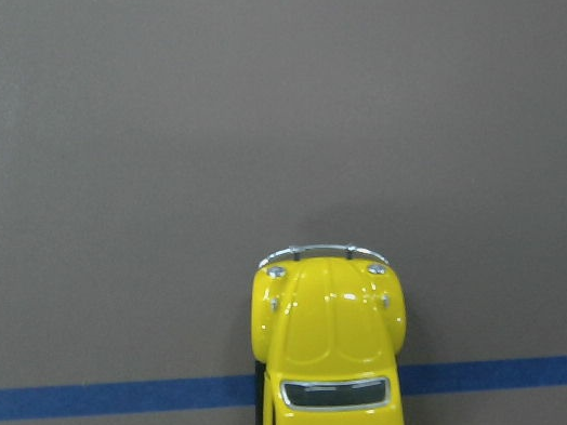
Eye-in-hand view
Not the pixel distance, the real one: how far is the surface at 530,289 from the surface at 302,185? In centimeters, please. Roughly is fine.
approx. 9 centimeters
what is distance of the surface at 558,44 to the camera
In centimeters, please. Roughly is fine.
approx. 21 centimeters
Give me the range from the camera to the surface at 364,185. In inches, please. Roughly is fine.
approx. 8 inches
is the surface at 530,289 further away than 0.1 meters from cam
yes
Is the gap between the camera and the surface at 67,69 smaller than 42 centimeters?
yes
